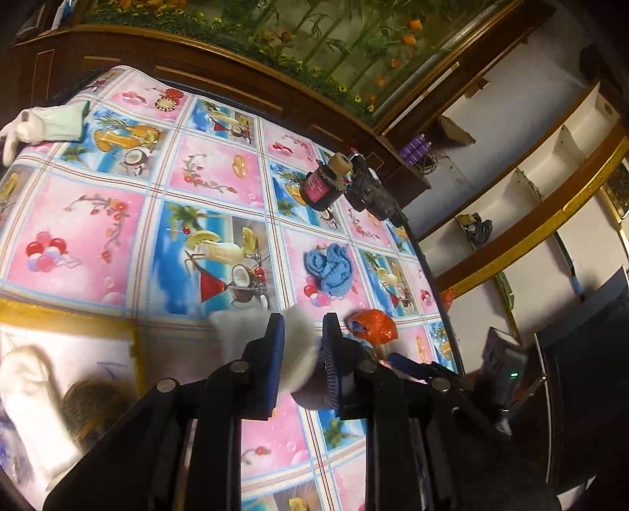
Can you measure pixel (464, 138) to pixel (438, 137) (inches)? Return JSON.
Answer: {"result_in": 8.5}
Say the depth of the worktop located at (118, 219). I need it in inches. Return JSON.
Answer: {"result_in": 7.1}
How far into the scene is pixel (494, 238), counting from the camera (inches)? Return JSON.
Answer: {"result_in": 43.2}
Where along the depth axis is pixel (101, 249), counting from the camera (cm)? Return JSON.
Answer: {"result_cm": 15.7}
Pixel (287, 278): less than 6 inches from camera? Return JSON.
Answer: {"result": false}
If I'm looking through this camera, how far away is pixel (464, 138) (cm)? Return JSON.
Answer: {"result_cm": 126.2}
